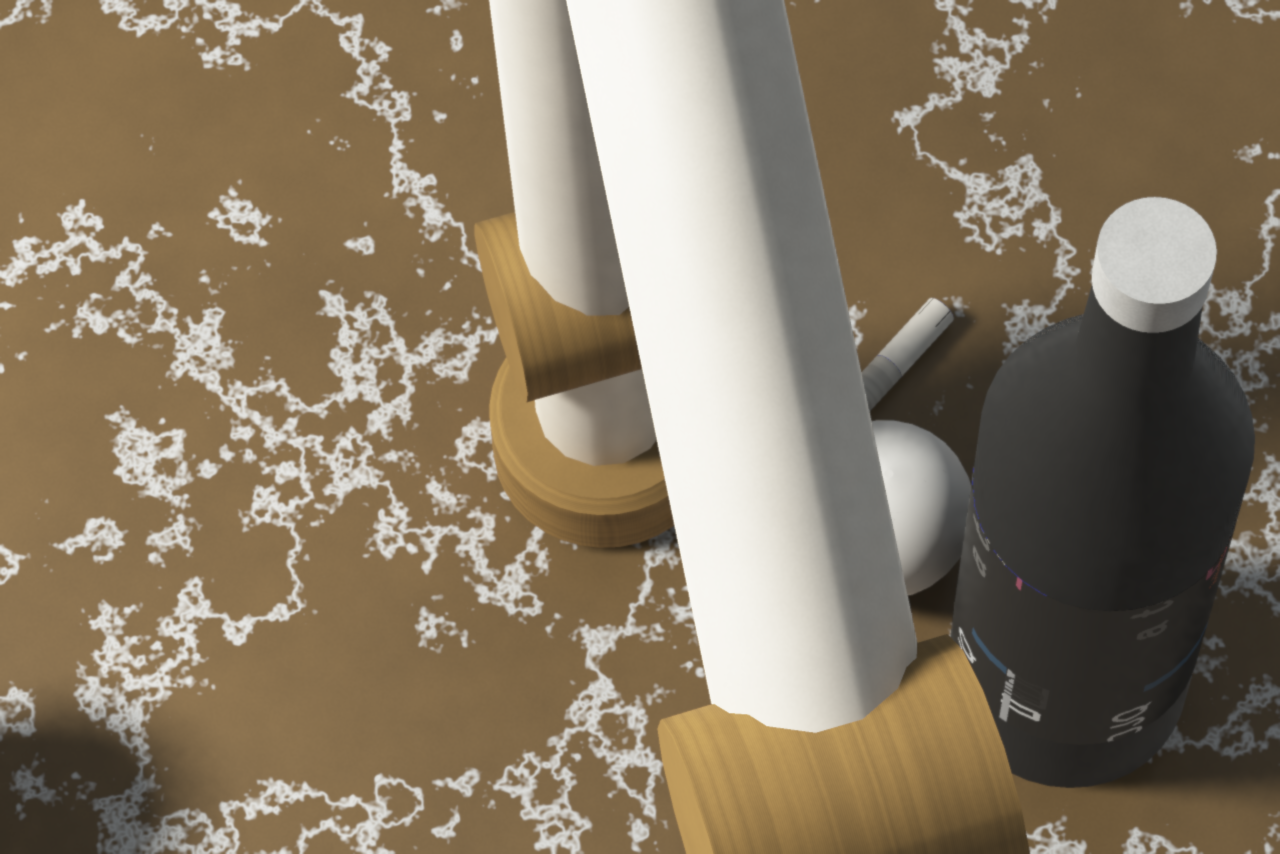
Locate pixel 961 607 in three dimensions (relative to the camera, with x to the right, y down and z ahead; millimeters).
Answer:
(96, 54, 1290)

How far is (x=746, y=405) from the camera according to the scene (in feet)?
2.739

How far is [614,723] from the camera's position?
135.7cm

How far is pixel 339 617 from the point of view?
137.3 centimetres

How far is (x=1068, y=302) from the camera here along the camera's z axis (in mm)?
1414

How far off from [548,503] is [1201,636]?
213 millimetres

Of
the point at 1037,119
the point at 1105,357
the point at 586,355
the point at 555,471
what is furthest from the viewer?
the point at 1037,119

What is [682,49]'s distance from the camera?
2.743 ft

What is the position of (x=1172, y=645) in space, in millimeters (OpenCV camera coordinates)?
(155, 64, 1252)

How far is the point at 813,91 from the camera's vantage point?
1.448 m

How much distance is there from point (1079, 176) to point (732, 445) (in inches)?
24.29

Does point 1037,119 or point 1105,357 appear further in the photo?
point 1037,119

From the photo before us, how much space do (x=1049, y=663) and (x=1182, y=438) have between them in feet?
0.411

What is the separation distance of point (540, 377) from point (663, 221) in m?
0.430

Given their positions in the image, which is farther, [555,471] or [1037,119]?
[1037,119]

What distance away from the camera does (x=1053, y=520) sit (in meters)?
1.173

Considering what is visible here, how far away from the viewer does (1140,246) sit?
3.566 feet

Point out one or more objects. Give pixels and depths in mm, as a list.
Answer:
- battery (905, 349): 1397 mm
